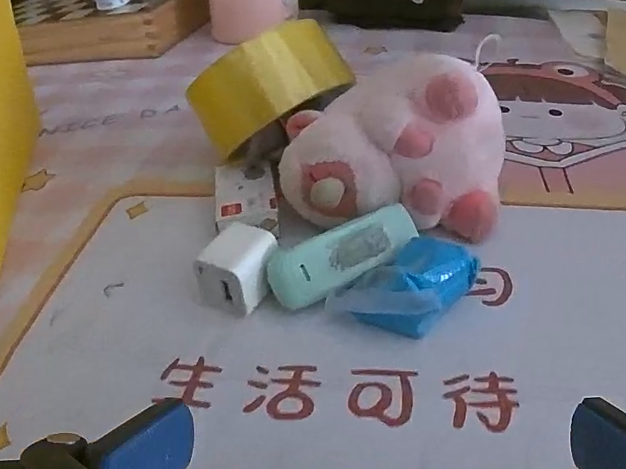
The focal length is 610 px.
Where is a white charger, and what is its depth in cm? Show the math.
Location: (235, 269)
Endpoints: (223, 309), (244, 224)
Apparent size = √((244 − 223)² + (309 − 224)²) = 88 px
Actual size ≈ 3.7 cm
Distance from the camera = focal length × actual size ÷ apparent size = 610 × 3.7 ÷ 88 = 25.6 cm
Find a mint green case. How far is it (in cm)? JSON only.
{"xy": [344, 257], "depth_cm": 25.1}
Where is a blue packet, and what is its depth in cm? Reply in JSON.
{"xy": [414, 284], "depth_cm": 22.6}
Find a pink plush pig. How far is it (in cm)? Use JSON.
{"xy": [401, 141], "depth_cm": 25.8}
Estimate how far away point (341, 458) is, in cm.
19.5
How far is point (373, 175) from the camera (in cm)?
26.4
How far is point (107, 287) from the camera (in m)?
0.26
